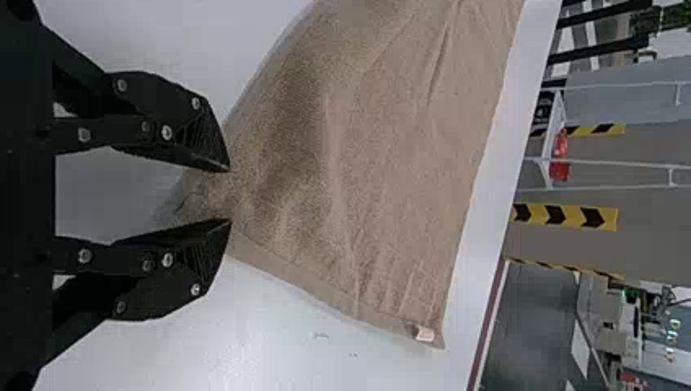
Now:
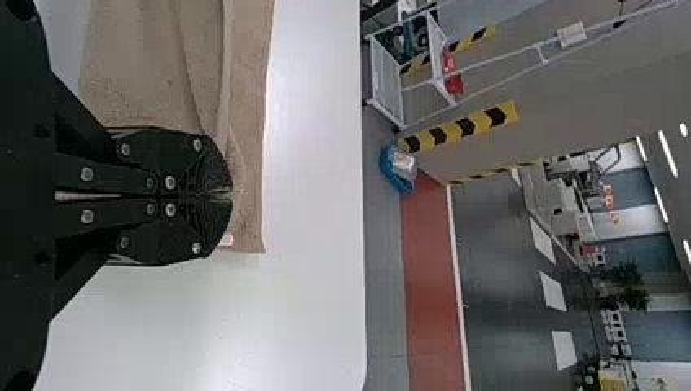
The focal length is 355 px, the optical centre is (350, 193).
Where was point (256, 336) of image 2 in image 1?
out of view
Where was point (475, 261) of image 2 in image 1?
[506, 345]
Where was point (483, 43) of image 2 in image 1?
[605, 138]
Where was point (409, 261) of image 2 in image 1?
hidden
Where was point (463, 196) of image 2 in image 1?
[518, 275]
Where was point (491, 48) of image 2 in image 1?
[613, 147]
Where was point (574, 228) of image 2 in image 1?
[619, 349]
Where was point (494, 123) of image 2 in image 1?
[588, 223]
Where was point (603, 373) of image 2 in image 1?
out of view
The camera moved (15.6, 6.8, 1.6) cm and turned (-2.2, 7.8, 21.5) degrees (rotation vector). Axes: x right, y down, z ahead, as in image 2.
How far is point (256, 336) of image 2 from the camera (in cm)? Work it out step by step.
In image 1: out of view, so can't triangulate
Depth by eye ≈ 33.9 cm
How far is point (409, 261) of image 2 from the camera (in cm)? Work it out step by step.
In image 1: hidden, so can't triangulate
Depth by eye ≈ 230.1 cm
